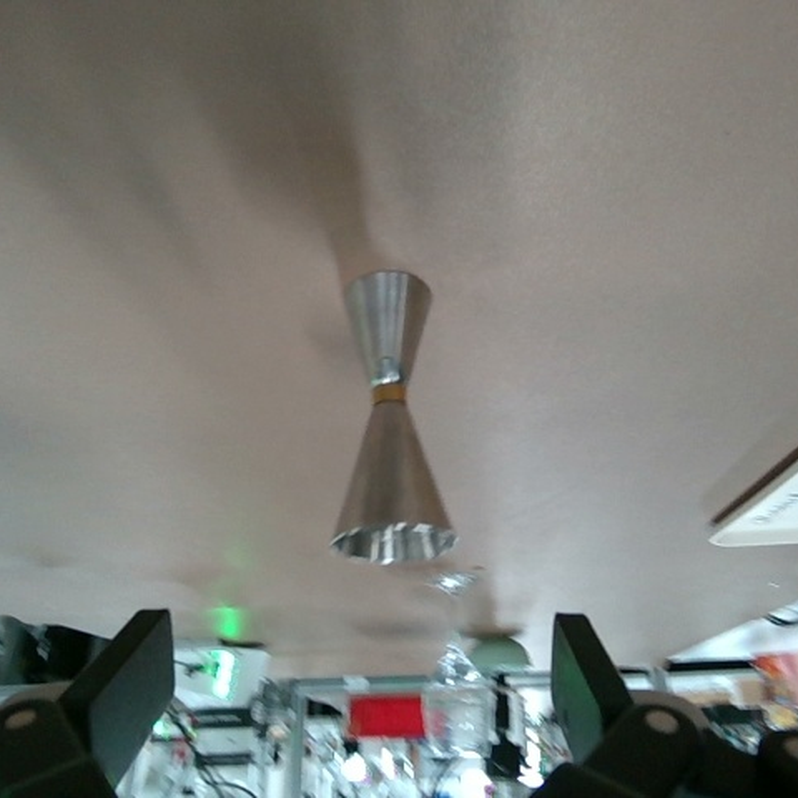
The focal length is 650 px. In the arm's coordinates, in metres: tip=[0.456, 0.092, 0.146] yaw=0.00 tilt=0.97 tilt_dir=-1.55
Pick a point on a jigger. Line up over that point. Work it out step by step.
Jigger: pixel (393, 424)
Going straight down, the gripper lands at: (356, 203)
Error right in the picture ≈ 0.010 m
Error up in the picture ≈ -0.051 m
Picture right, in the arm's axes = (cos(yaw), sin(yaw)) = (cos(0.00), sin(0.00)) = (1.000, 0.000)
Picture up, in the arm's axes = (-sin(yaw), cos(yaw)) = (0.000, 1.000)
Move = error right × picture right + error up × picture up = 0.010 × (1.000, 0.000) + (-0.051) × (0.000, 1.000) = (0.010, -0.051) m
Target = tip + move = (0.456, 0.092) + (0.010, -0.051) = (0.466, 0.041) m
Distance to move = √(0.010² + (-0.051)²) = 0.052 m
Already lined up (within 0.02 m)? 0.052 ≥ 0.02, so no
